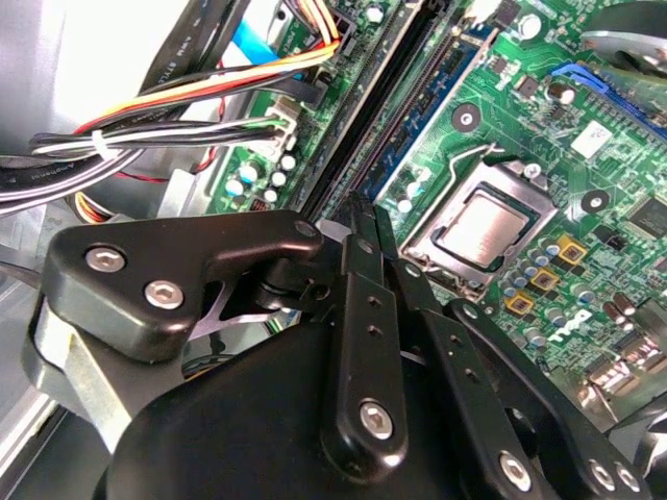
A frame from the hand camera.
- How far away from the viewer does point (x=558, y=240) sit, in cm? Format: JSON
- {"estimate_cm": 19.7}
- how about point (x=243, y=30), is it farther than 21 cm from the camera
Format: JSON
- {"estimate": false}
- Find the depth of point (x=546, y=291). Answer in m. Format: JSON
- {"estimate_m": 0.215}
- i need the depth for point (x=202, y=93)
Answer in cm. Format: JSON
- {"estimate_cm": 12.2}
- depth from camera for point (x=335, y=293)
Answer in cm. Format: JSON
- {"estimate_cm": 10.3}
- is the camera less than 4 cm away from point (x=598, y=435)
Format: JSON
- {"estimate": false}
